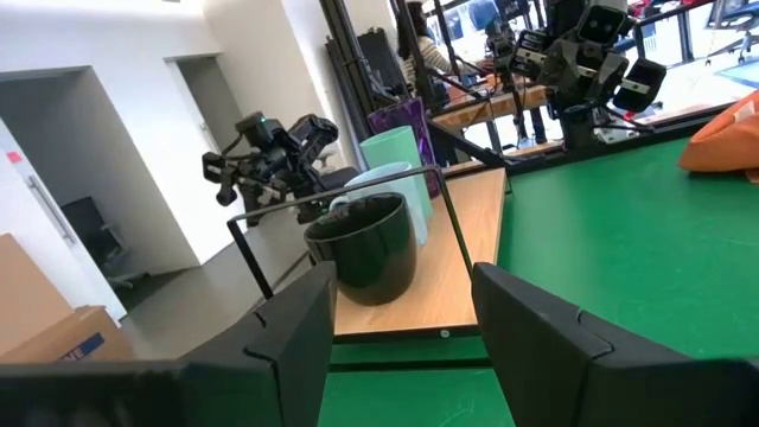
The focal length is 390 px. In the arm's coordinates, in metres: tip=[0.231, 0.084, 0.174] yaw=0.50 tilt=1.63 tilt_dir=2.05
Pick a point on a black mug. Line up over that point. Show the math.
Black mug: at (361, 242)
Going straight down, the gripper lands: below the picture
Error right in the picture ≈ -0.053 m
Error up in the picture ≈ 0.228 m
Picture right, in the arm's axes = (cos(yaw), sin(yaw)) = (cos(0.50), sin(0.50)) = (0.878, 0.479)
Picture up, in the arm's axes = (-sin(yaw), cos(yaw)) = (-0.479, 0.878)
Move = error right × picture right + error up × picture up = -0.053 × (0.878, 0.479) + 0.228 × (-0.479, 0.878) = (-0.156, 0.175) m
Target = tip + move = (0.231, 0.084) + (-0.156, 0.175) = (0.075, 0.259) m
Distance to move = √((-0.156)² + 0.175²) = 0.234 m
Lined up already (within 0.02 m)? 0.234 ≥ 0.02, so no
